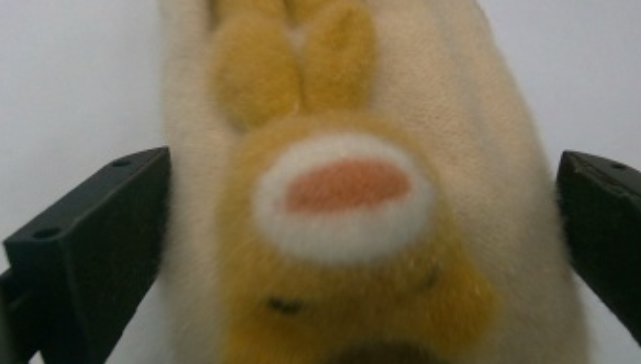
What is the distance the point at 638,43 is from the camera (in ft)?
0.453

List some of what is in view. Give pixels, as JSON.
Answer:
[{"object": "cream glove", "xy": [353, 186]}]

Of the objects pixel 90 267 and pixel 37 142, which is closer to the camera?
pixel 90 267

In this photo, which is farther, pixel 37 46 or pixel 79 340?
pixel 37 46

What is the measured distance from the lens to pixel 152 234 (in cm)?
8.7

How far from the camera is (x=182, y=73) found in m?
0.104

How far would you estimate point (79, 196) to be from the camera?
0.072m

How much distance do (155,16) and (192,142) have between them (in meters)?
0.065

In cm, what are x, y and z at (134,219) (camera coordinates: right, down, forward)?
(-3.5, 0.7, 8.0)

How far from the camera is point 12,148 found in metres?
0.123

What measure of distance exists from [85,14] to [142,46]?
2.3cm

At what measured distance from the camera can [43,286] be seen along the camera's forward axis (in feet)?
0.203

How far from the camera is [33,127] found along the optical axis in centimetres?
12.5

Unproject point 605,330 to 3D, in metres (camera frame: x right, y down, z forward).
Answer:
(0.077, 0.040, 0.109)

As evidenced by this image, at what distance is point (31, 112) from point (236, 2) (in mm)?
73

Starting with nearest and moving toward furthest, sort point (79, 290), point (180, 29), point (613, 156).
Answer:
point (79, 290)
point (180, 29)
point (613, 156)

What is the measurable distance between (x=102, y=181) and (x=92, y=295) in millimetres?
21

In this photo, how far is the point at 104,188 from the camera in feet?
0.246
